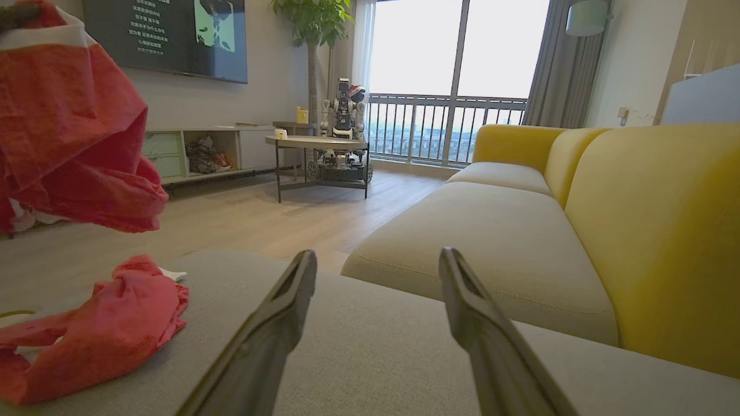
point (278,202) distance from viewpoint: 2.33 metres
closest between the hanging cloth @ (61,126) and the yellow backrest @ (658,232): The hanging cloth
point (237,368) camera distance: 0.06 metres
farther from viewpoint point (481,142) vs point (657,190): Point (481,142)
